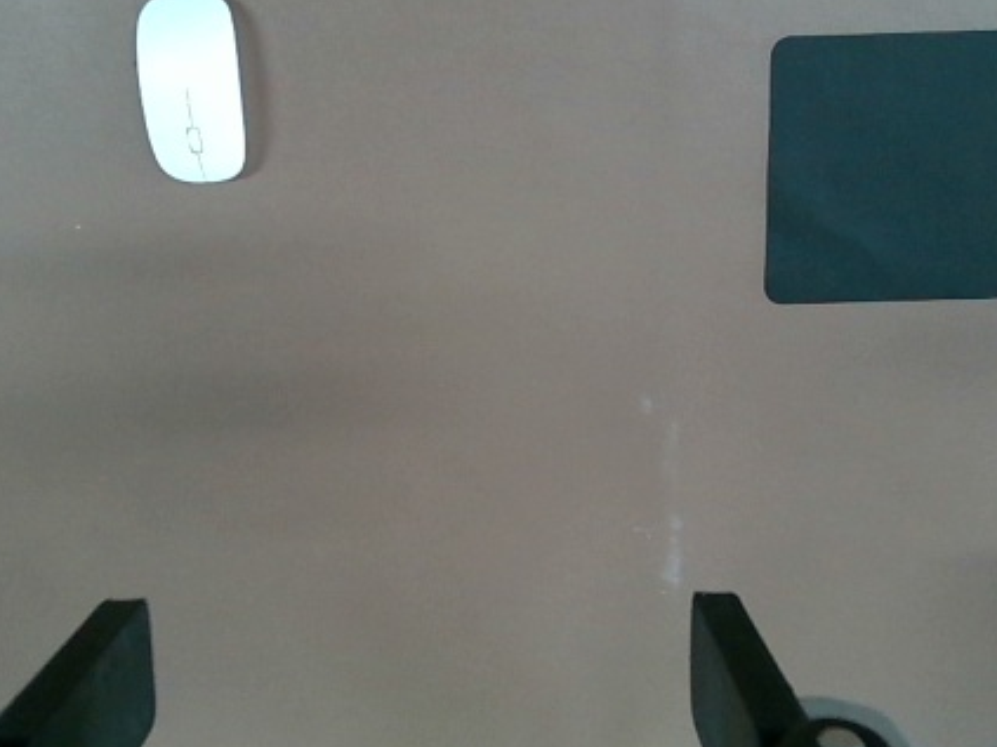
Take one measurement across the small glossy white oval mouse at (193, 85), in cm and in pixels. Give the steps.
Real size ≈ 6.0 cm
Edges: (140, 91), (238, 81)
Apparent size = sqrt((238 - 140)^2 + (91 - 81)^2) = 99 px
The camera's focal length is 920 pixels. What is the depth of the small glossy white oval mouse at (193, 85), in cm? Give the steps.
Distance from the camera = focal length * real size / apparent size = 920 * 6.0 / 99 = 55.8 cm
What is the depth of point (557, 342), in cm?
58.2
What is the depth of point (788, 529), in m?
0.608
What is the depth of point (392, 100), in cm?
55.0
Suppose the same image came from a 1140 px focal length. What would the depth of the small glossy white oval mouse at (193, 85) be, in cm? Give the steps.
Distance from the camera = focal length * real size / apparent size = 1140 * 6.0 / 99 = 69.1 cm
